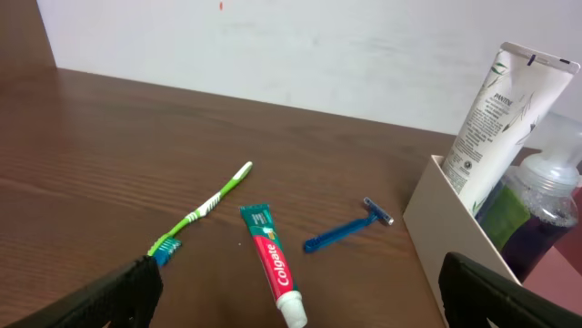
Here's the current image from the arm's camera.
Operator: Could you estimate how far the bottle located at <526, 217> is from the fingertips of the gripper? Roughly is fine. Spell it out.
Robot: Twenty-six centimetres.
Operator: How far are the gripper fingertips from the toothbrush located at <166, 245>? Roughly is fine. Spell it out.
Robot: Twenty-two centimetres.
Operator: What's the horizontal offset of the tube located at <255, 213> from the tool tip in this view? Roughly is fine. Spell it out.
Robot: Left four centimetres.
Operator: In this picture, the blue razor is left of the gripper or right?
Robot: Right.
